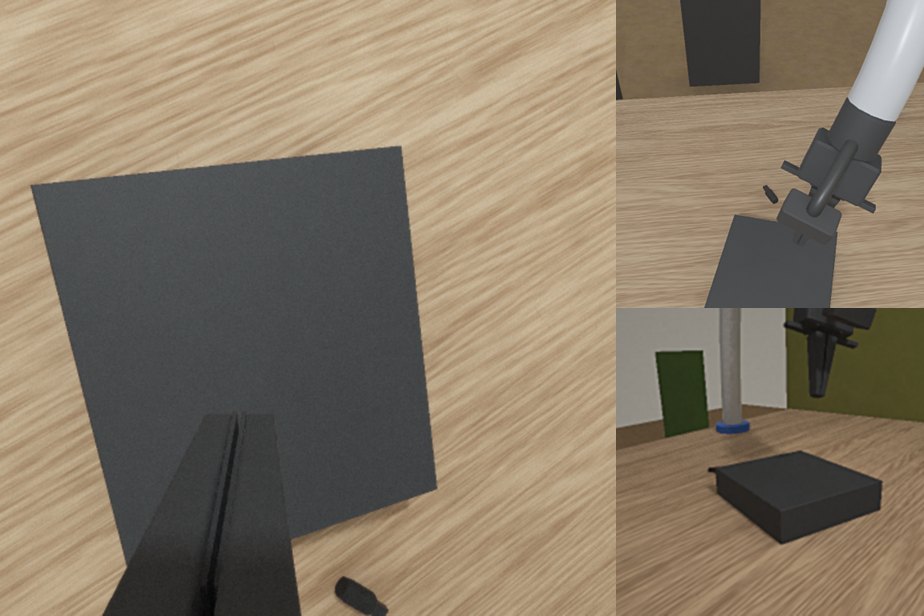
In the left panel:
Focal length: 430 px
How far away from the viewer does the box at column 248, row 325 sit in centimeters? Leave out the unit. 18.7
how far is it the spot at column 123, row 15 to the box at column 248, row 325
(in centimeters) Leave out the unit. 15.1
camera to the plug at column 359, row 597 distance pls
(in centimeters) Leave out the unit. 25.8
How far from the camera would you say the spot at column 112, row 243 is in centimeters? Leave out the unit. 16.7
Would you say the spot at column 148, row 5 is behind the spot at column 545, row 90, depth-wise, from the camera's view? No.
